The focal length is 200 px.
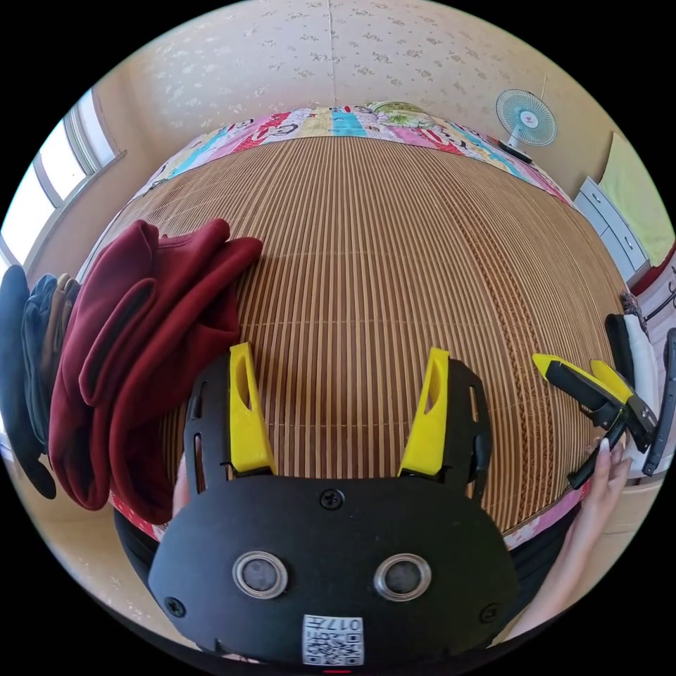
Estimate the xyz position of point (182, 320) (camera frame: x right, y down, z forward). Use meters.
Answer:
(-0.129, -0.019, 0.133)

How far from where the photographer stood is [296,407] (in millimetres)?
163

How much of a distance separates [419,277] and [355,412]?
16.1 cm

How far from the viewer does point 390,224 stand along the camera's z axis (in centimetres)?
24.0

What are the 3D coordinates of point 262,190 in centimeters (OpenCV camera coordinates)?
(-14.1, -27.8, 28.2)

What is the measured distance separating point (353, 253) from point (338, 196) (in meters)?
0.14

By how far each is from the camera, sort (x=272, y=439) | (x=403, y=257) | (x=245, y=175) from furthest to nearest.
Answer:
(x=245, y=175) → (x=403, y=257) → (x=272, y=439)

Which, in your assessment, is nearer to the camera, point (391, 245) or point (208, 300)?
point (208, 300)

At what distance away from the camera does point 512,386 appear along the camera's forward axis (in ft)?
0.53

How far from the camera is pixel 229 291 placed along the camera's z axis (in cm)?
18.4

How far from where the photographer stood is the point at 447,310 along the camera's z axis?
19.4cm

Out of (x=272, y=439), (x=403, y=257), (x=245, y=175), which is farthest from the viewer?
(x=245, y=175)

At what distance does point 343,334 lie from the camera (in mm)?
186

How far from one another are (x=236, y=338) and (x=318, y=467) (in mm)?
136

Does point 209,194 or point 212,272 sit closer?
point 212,272

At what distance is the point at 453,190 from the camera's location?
29.0cm

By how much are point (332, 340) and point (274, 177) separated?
36.9 centimetres

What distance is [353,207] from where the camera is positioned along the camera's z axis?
253mm

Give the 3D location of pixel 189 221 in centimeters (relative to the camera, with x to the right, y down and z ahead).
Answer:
(-28.6, -23.2, 26.9)

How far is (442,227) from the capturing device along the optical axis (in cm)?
24.3

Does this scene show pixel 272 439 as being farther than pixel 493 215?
No

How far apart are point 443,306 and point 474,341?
0.165ft

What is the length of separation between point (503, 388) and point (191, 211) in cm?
58.2
